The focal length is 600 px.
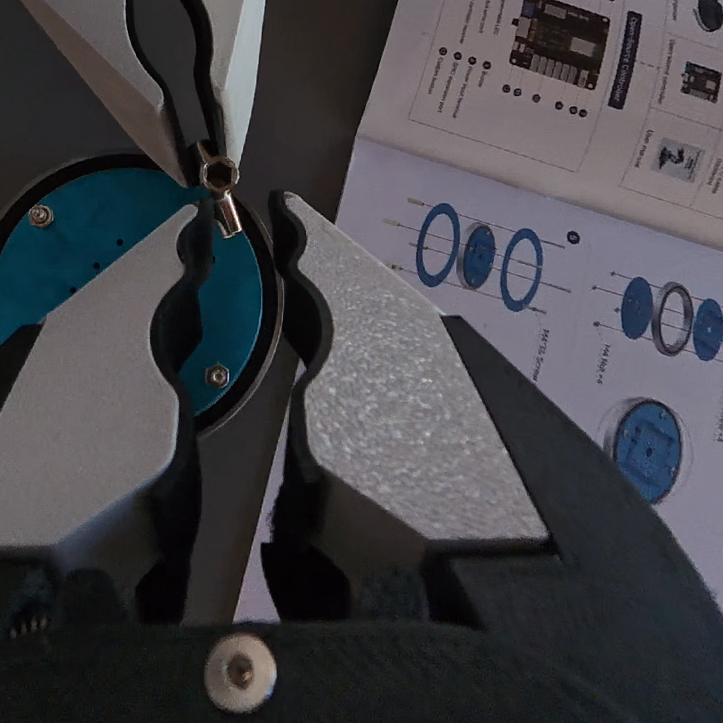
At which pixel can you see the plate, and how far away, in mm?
(80, 236), 164 mm

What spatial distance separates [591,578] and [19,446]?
66 millimetres

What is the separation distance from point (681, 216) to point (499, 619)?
0.758 feet

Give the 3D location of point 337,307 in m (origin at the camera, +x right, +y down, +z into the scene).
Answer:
(-0.005, -0.010, 0.098)

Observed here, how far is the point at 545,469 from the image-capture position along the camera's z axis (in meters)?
0.08

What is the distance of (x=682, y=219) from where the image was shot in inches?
9.95

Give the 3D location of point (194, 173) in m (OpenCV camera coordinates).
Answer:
(-0.044, -0.050, 0.145)

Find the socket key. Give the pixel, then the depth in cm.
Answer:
(216, 177), 14.3 cm

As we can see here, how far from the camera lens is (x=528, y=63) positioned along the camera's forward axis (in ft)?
0.73

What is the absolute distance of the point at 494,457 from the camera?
0.08 m

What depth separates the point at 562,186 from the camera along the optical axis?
24.0cm

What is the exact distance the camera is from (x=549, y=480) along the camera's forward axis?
0.08m

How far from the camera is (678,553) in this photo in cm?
7.5

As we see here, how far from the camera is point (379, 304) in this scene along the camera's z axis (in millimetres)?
101
